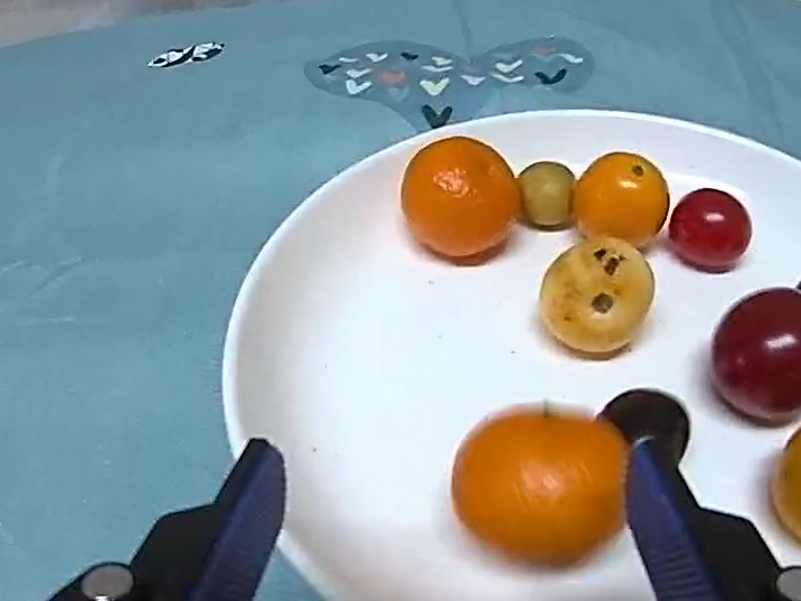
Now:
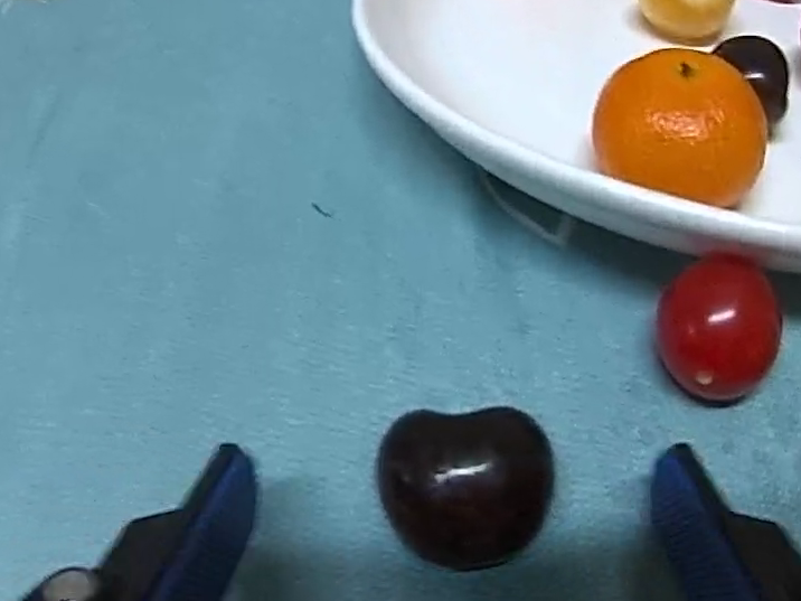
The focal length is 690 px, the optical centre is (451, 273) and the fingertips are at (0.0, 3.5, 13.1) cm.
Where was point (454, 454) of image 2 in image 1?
out of view
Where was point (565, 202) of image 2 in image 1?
out of view
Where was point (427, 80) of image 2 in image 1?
[292, 422]
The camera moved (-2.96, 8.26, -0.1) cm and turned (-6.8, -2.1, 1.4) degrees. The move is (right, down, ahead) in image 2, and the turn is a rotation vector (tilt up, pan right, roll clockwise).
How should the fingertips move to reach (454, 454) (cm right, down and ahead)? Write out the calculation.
In image 1: out of view, so can't triangulate
Depth ~ 11.4 cm
Right of the camera = (x - centre x) * depth / focal length = (454 - 451) * 11.4 / 690 = 0.0 cm
Down from the camera = (y - centre y) * depth / focal length = (454 - 273) * 11.4 / 690 = 3.0 cm
Offset = (right, down, depth) - fingertips = (0.0, 3.0, 11.4) - (0.0, 3.5, 13.1) = (0.0, -0.5, -1.7) cm
If I closed now, would that point be between the fingertips? yes
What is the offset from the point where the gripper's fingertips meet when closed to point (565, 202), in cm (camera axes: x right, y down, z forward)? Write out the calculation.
In image 1: out of view, so can't triangulate
Depth ~ 15.2 cm
Right of the camera = (x - centre x) * depth / focal length = (565 - 451) * 15.2 / 690 = 2.5 cm
Down from the camera = (y - centre y) * depth / focal length = (202 - 273) * 15.2 / 690 = -1.6 cm
Offset = (right, down, depth) - fingertips = (2.5, -1.6, 15.2) - (0.0, 3.5, 13.1) = (2.5, -5.1, 2.1) cm
If I closed now, would that point be between the fingertips? no
